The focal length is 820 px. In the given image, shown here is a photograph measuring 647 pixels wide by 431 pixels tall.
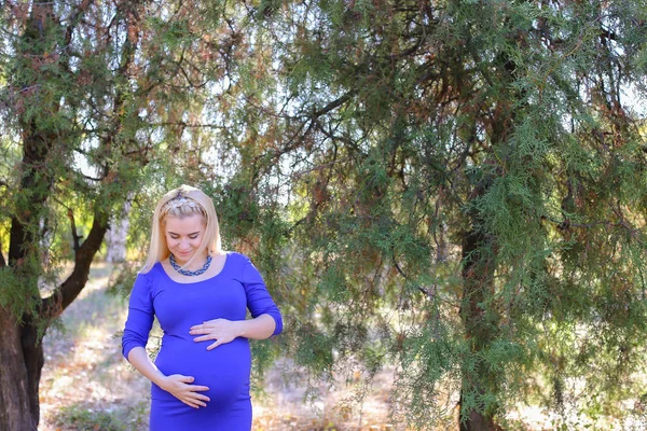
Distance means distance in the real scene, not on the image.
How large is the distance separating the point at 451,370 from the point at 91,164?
9.37 feet

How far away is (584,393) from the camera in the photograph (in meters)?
5.68

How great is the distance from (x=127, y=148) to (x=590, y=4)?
3.07 meters

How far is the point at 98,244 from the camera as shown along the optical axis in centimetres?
638

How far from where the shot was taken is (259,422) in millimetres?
8102

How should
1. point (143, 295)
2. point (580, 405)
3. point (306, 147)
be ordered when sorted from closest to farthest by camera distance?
point (143, 295) → point (306, 147) → point (580, 405)

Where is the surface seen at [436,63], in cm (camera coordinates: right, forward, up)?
(67, 488, 91)

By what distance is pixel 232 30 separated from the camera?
199 inches

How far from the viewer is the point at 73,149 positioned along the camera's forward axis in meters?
5.36

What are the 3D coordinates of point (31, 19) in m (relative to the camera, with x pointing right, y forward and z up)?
(-1.91, 5.34, 1.28)

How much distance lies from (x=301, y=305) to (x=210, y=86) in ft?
5.28

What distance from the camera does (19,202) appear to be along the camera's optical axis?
5.30 metres

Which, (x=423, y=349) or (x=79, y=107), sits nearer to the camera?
(x=423, y=349)

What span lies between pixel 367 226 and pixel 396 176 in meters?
0.65

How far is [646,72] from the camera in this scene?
13.6 ft

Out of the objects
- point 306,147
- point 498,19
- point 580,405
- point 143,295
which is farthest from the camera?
point 580,405

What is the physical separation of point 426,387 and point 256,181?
1655mm

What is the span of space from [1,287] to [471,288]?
3.01 m

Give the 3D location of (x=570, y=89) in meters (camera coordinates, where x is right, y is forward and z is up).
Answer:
(1.19, 3.94, 0.61)

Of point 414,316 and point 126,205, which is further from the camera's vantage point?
point 126,205

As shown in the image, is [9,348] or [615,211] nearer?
[615,211]

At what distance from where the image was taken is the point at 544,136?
12.6 ft

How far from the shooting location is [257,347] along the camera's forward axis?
16.4ft
